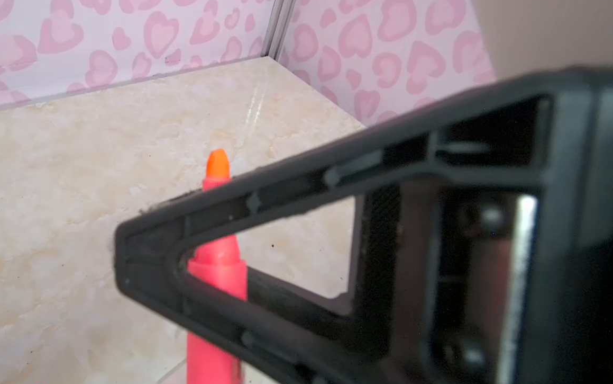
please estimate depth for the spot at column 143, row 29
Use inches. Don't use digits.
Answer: Twenty-two inches.
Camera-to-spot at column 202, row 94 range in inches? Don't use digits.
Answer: Twenty-four inches.
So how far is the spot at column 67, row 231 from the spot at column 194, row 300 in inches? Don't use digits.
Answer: Fourteen inches.
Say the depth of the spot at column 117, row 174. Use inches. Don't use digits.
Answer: Sixteen inches.
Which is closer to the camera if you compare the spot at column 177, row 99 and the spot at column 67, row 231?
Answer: The spot at column 67, row 231.
